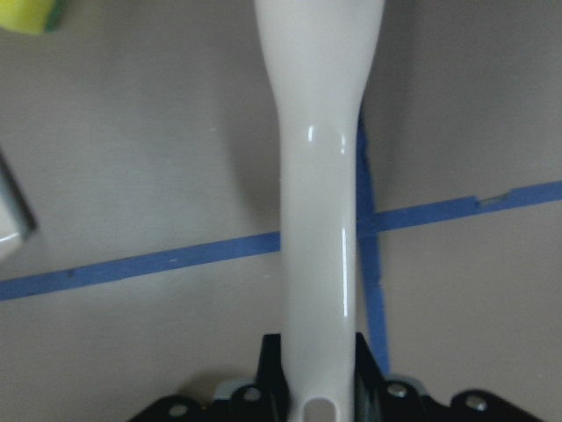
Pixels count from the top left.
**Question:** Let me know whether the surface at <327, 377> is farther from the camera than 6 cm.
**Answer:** yes

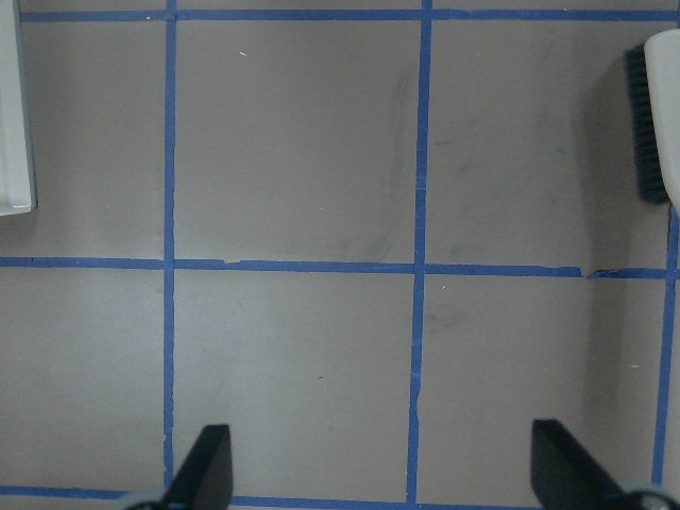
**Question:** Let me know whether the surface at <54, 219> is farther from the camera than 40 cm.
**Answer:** yes

